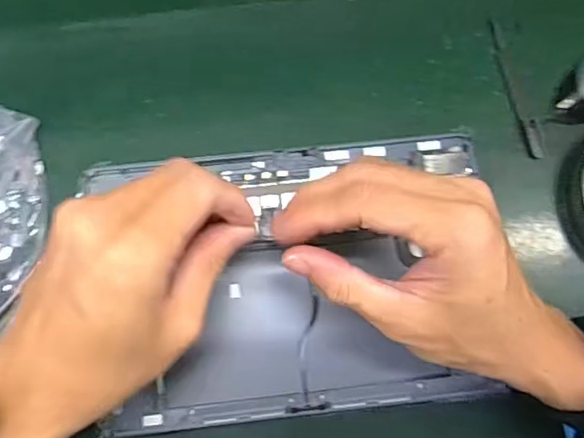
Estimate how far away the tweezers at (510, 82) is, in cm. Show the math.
Edge pixels: (490, 20), (540, 160)
Actual size across the line of sight ~ 10.7 cm
Apparent size = sqrt((540 - 490)**2 + (160 - 20)**2) = 149 px
Focal length ~ 560 px
Depth = focal length * actual size / apparent size = 560 * 10.7 / 149 = 40.2 cm
